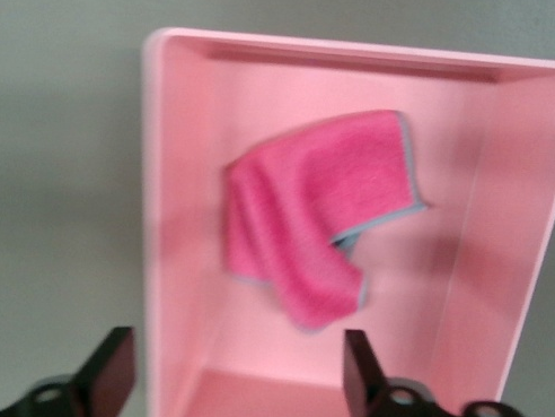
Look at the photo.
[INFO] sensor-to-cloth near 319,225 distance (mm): 344
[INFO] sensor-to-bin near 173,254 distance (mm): 320
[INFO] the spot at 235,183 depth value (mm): 353
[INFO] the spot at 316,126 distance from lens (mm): 352
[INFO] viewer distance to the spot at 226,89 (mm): 348
